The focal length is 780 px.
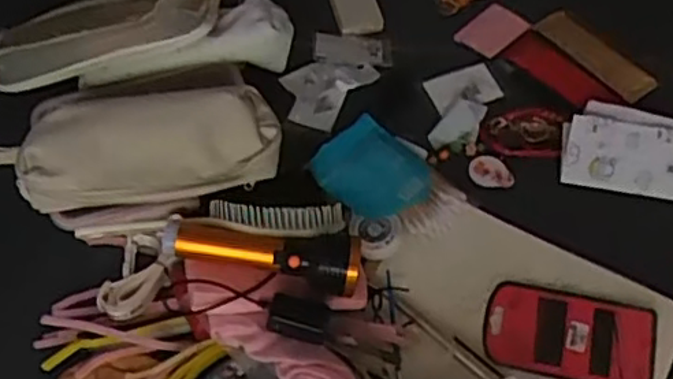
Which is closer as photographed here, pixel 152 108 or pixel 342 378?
pixel 342 378

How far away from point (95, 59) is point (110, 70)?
0.057 ft

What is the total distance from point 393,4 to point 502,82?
152 mm

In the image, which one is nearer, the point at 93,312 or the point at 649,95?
the point at 93,312

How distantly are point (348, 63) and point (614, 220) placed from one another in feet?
1.024

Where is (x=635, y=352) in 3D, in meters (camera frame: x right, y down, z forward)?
(0.257, 0.140, 0.687)

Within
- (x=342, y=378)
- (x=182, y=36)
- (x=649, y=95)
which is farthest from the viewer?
(x=649, y=95)

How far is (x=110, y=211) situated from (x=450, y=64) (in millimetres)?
401

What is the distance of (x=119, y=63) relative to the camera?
75.5cm

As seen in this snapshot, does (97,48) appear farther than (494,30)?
No

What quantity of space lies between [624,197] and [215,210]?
0.404m

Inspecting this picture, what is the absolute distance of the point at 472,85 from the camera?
84.0 cm

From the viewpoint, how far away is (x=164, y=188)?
67.7cm

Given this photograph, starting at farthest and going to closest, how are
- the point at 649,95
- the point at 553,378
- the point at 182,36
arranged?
the point at 649,95, the point at 182,36, the point at 553,378

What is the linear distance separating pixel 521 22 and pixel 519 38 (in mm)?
27

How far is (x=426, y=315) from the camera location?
701 millimetres

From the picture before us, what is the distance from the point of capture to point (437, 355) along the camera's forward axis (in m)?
0.678

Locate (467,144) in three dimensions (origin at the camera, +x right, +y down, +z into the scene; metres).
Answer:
(0.133, -0.046, 0.806)

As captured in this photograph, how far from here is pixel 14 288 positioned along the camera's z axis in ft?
2.922

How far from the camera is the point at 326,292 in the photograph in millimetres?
645

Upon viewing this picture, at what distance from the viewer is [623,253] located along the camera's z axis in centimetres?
79.0

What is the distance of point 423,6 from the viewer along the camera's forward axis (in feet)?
2.939

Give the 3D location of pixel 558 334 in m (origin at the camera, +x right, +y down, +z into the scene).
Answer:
(0.193, 0.126, 0.690)
